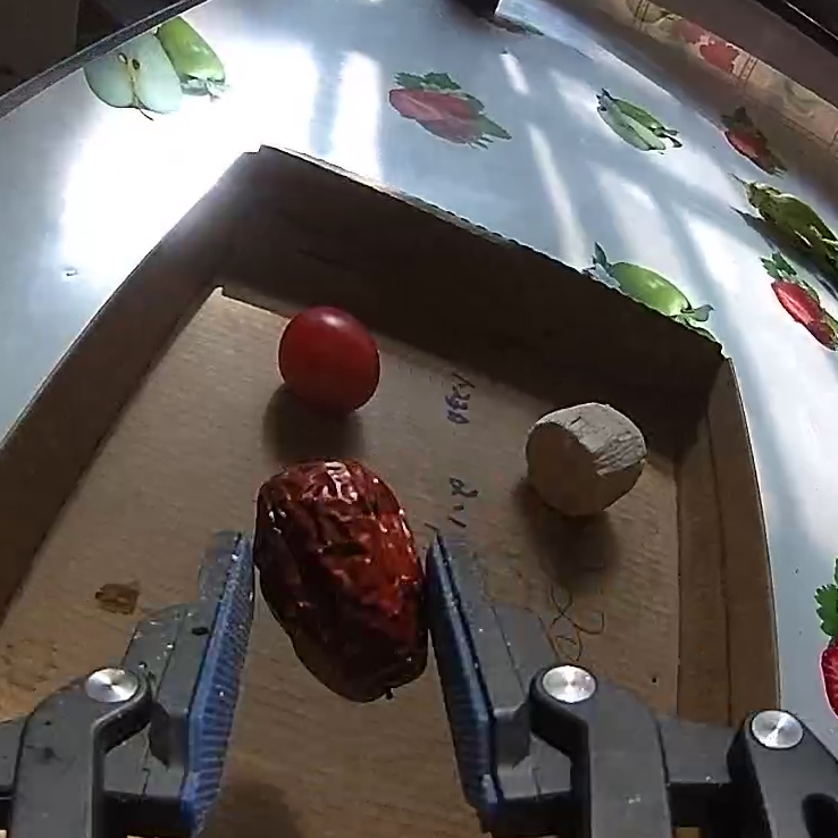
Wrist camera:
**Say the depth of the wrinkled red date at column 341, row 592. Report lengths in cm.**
Around 11.0 cm.

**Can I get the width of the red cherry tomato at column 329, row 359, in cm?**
Around 3.3 cm.

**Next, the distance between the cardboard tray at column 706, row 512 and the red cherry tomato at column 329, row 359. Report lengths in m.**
Around 0.146 m.

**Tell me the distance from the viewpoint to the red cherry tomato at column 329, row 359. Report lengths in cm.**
Around 20.7 cm.

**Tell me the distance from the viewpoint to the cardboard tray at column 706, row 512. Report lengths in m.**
Around 0.222 m.

